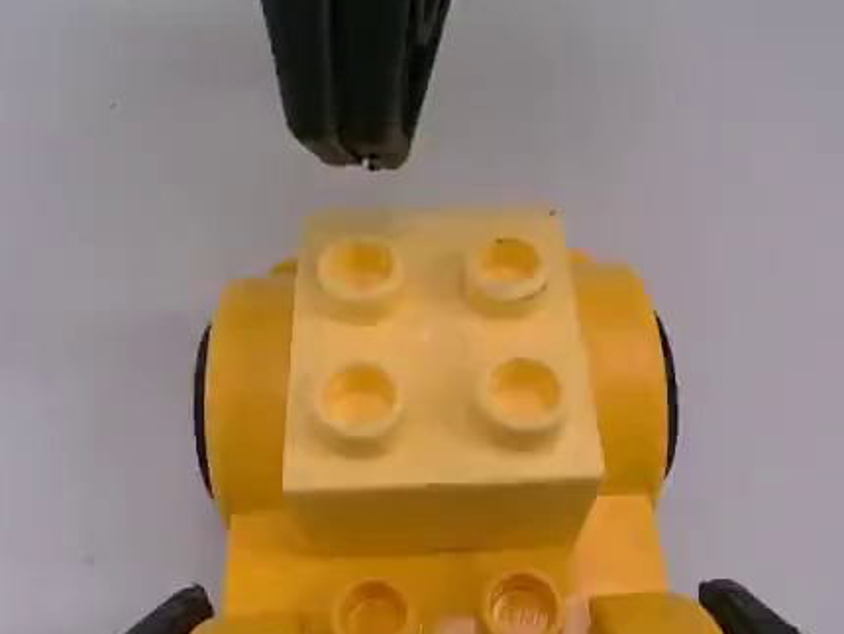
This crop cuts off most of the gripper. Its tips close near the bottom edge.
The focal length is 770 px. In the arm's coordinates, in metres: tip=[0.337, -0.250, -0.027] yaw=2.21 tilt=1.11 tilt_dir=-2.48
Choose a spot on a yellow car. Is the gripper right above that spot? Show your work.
Yellow car: at (440, 509)
Where the gripper would land: (460, 627)
Error right in the image ≈ -0.001 m
Error up in the image ≈ 0.006 m
Image right, in the arm's axes = (cos(yaw), sin(yaw)) = (cos(2.21), sin(2.21)) = (-0.597, 0.803)
Image up, in the arm's axes = (-sin(yaw), cos(yaw)) = (-0.803, -0.597)
Move = error right × image right + error up × image up = -0.001 × (-0.597, 0.803) + 0.006 × (-0.803, -0.597) = (-0.004, -0.004) m
New position = tip + move = (0.337, -0.250) + (-0.004, -0.004) = (0.333, -0.254) m
Length of the move = √((-0.004)² + (-0.004)²) = 0.006 m
Lined up (within 0.02 m)? 0.006 < 0.02, so yes
